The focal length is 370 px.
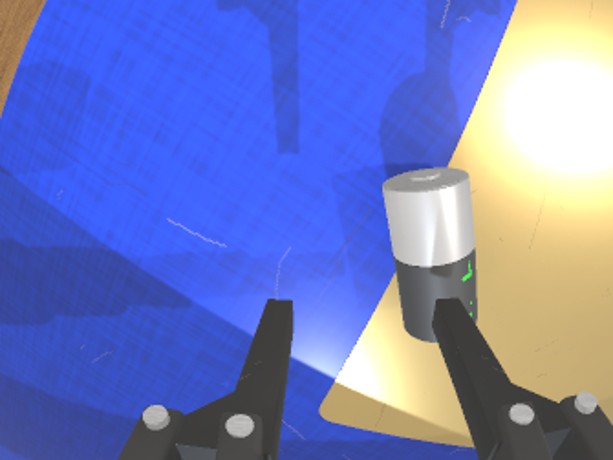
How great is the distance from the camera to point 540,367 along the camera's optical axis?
14.4 centimetres

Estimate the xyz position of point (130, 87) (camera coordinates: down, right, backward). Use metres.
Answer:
(-0.048, -0.059, -0.110)

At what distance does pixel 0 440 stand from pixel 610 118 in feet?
1.386

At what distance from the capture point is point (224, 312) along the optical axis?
0.138 meters

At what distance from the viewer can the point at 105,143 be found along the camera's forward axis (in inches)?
4.60

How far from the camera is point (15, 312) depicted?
0.145m

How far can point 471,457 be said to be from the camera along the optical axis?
0.168 m

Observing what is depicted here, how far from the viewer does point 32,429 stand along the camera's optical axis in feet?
0.588

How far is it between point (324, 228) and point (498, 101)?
7.3 centimetres

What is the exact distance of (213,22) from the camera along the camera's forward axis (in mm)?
103

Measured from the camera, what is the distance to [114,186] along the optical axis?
122 mm

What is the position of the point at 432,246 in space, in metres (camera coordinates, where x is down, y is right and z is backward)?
(0.004, 0.034, -0.098)

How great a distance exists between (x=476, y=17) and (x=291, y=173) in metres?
0.080
